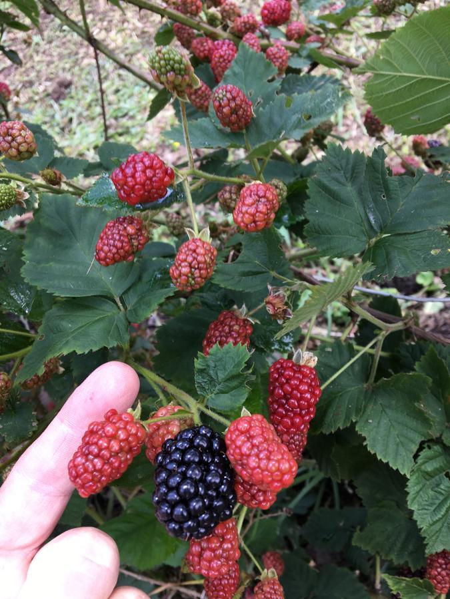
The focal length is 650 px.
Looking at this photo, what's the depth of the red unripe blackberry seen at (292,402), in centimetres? approximately 20.5 cm
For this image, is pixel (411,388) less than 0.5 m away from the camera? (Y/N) Y
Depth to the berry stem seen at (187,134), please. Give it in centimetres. approximately 20.8 cm
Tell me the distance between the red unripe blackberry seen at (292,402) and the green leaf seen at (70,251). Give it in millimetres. approximately 106 mm
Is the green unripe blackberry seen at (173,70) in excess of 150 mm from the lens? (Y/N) Y
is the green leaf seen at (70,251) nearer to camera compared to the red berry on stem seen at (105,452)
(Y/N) N
